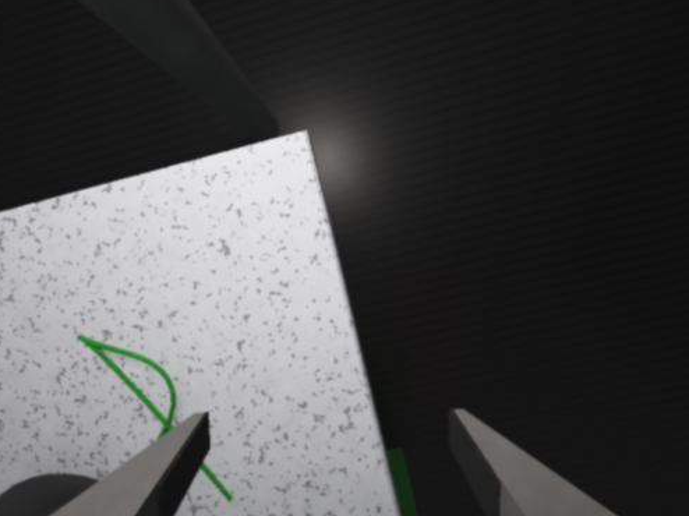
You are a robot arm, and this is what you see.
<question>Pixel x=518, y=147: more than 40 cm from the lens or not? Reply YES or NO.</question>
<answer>YES</answer>
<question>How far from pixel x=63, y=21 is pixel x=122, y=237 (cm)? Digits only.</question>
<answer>116</answer>
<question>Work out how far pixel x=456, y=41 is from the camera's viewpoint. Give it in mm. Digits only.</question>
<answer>912</answer>
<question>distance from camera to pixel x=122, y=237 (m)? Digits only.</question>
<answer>0.23</answer>
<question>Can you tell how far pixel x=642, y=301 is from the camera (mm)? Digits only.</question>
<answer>994</answer>
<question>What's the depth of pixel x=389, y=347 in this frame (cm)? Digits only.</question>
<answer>102</answer>
